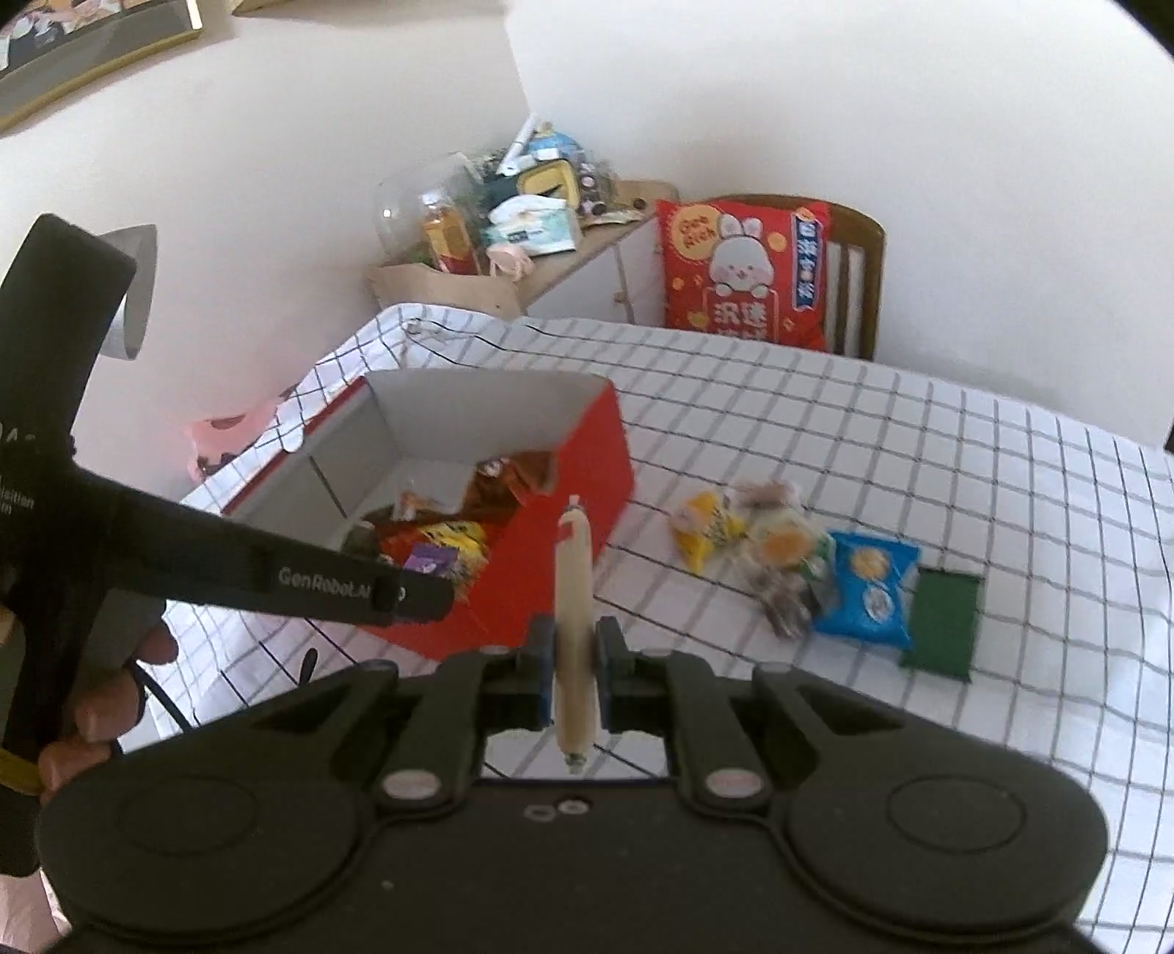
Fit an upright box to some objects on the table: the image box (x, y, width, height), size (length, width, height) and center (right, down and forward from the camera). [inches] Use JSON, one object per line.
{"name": "blue snack packet", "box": [813, 531, 107, 118], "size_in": [2.9, 2.5, 1.4], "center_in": [7.1, 2.9, 12.2]}

